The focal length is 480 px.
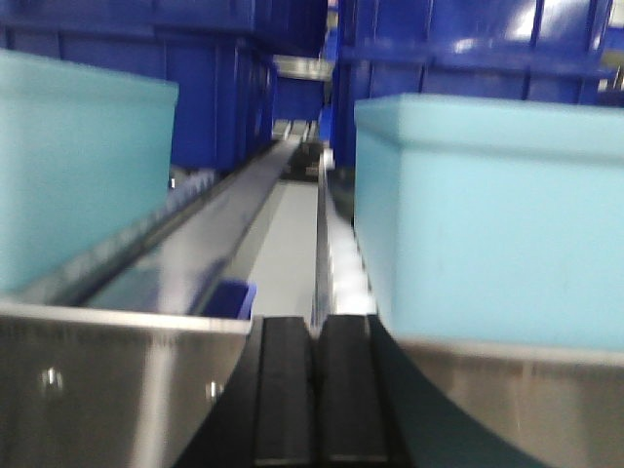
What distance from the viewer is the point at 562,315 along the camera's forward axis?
0.220 m

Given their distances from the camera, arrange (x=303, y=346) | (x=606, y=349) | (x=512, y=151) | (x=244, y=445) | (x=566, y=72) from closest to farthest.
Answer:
(x=244, y=445) → (x=303, y=346) → (x=512, y=151) → (x=606, y=349) → (x=566, y=72)

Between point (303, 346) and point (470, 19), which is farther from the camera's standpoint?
point (470, 19)

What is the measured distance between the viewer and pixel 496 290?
206 millimetres

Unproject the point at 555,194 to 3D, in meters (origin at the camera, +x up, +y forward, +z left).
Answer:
(0.009, 0.191, -0.094)

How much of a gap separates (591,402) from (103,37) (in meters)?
0.602

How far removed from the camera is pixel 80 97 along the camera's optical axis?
0.294 metres

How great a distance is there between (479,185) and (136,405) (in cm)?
15.9

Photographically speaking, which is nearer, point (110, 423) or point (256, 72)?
point (110, 423)

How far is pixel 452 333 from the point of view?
224 mm

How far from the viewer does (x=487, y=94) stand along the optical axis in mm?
589

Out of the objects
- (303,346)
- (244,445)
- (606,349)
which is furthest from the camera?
(606,349)

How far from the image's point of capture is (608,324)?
0.224 meters

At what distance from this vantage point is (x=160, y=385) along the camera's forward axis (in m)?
0.195

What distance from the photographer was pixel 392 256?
22.5cm

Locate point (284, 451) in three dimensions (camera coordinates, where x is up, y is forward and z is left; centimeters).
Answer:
(-3.3, 7.0, 0.4)

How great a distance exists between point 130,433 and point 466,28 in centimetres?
57.7

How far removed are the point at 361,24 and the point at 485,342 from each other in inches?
19.46

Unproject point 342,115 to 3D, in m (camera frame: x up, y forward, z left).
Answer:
(0.143, 0.671, -0.041)

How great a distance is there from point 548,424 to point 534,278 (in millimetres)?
65

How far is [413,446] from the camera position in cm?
7.1

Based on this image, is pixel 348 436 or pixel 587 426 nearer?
pixel 348 436

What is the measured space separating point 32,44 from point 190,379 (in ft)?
1.795
